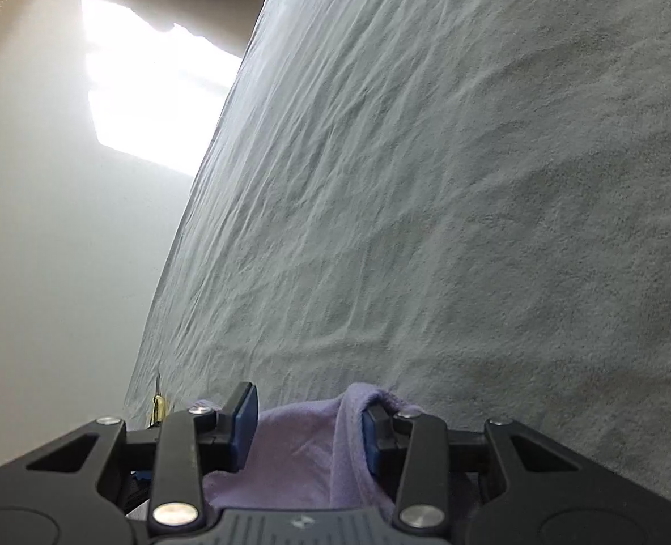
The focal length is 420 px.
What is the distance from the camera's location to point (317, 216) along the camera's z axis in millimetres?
294

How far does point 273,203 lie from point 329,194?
123mm

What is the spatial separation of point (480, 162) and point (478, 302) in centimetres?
6.0

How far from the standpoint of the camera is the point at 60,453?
64mm

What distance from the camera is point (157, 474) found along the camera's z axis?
60mm

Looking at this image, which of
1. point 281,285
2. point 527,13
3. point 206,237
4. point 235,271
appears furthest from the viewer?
point 206,237

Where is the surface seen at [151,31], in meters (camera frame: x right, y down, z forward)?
(-0.881, -1.213, 1.701)

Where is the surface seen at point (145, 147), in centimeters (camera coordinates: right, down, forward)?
(-80.5, -55.0, 162.9)

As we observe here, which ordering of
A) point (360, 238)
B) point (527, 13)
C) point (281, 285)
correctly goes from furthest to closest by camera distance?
point (281, 285) → point (360, 238) → point (527, 13)

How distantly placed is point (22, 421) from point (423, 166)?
5.623ft

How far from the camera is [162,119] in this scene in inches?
66.33

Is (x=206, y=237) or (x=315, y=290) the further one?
(x=206, y=237)

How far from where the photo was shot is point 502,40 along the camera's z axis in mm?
168

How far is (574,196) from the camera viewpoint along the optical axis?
0.387 ft

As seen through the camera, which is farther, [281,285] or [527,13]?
[281,285]

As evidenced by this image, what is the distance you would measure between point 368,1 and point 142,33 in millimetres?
1872

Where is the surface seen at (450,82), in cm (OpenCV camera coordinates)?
(6.1, -9.8, 19.8)

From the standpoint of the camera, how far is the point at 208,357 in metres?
0.42

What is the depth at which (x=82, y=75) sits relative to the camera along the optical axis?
1506 mm

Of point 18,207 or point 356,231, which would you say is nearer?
point 356,231

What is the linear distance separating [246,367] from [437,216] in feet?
0.67

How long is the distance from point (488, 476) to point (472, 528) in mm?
29

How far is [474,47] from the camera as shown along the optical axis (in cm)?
18.7
